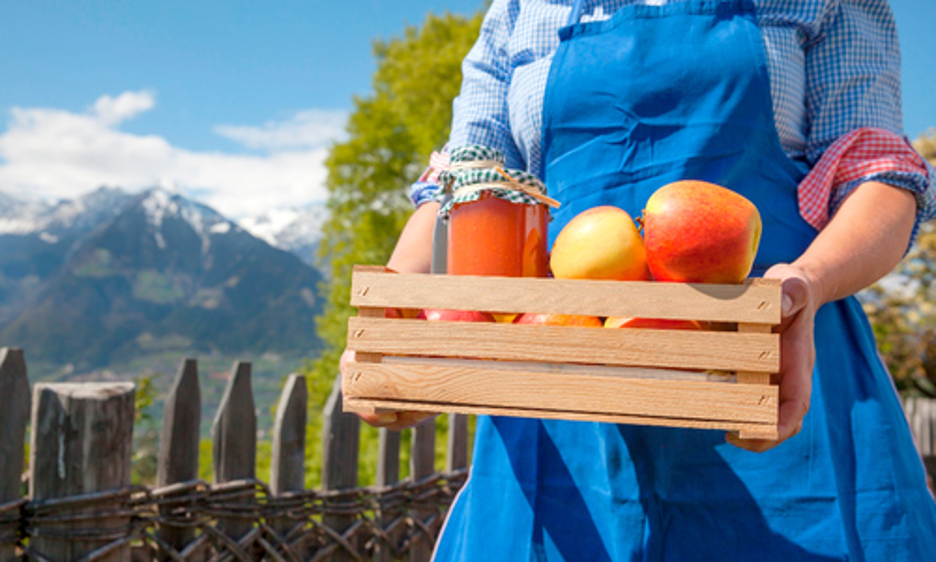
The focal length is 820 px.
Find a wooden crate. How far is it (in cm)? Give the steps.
Location: (568, 353)
Edge pixels: (351, 341), (777, 360)
Apparent span = sqrt((777 - 351)^2 + (360 - 341)^2) = 426 px
True span: about 29.7 cm
Distance = focal length * true span / apparent span = 820 * 29.7 / 426 = 57.2 cm
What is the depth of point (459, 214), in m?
0.668
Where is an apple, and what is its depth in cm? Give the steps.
Location: (701, 233)
Edge pixels: (644, 225), (759, 242)
Apparent span = sqrt((759 - 644)^2 + (242 - 225)^2) = 116 px
True span: about 8.3 cm
Distance = focal length * true span / apparent span = 820 * 8.3 / 116 = 58.7 cm
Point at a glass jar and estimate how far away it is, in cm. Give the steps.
Location: (495, 218)
Edge pixels: (468, 147), (515, 276)
Apparent span = sqrt((515 - 468)^2 + (276 - 147)^2) = 137 px
True span: about 11.0 cm
Distance = focal length * true span / apparent span = 820 * 11.0 / 137 = 65.8 cm
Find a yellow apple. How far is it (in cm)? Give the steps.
Location: (599, 248)
Edge pixels: (553, 248), (643, 246)
Apparent span = sqrt((643 - 553)^2 + (248 - 246)^2) = 90 px
True span: about 6.7 cm
Distance = focal length * true span / apparent span = 820 * 6.7 / 90 = 61.0 cm
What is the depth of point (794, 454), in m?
0.721
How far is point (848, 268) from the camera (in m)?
0.678
